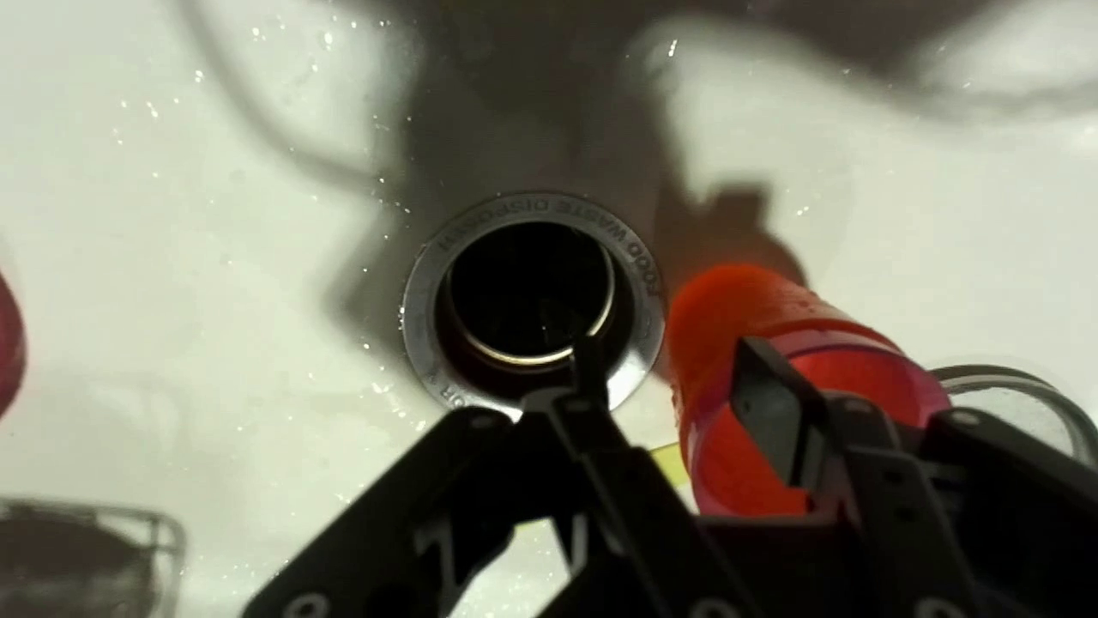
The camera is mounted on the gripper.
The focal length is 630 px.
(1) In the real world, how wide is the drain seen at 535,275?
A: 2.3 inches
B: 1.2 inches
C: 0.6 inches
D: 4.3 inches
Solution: D
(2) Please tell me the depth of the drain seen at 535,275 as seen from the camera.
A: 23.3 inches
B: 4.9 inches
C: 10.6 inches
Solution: C
